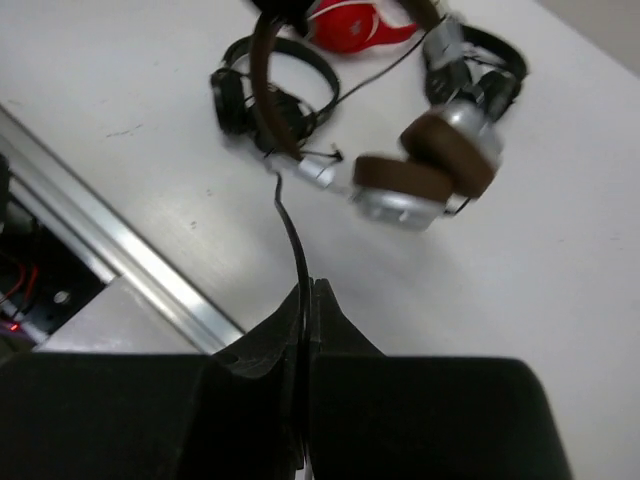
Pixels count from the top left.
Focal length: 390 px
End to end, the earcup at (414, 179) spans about 0.073 m.
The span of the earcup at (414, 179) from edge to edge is 0.023 m.
